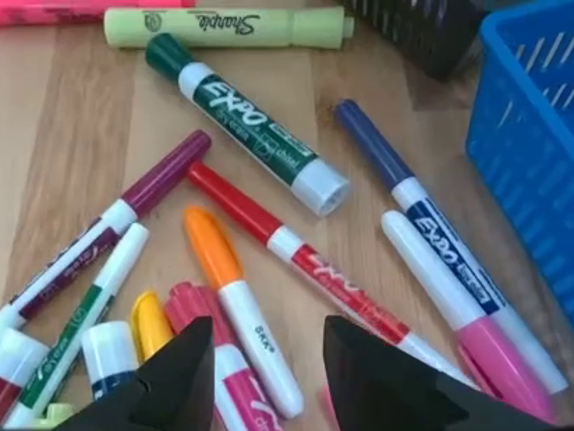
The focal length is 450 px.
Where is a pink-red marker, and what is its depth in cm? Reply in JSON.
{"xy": [257, 221], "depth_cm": 17.8}
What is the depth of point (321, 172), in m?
0.176
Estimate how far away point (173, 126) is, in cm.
21.1
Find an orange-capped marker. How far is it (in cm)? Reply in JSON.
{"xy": [211, 242], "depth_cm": 17.5}
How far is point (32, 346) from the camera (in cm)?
16.3
